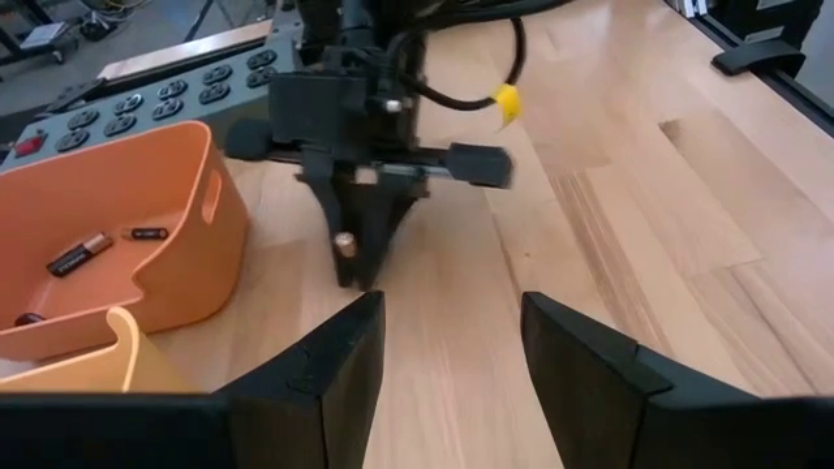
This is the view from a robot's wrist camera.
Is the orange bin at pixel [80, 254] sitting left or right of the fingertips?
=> left
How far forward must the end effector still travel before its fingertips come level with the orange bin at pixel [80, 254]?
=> 22.8cm
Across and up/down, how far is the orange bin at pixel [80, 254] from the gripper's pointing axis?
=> 29.7cm to the left and 7.7cm down
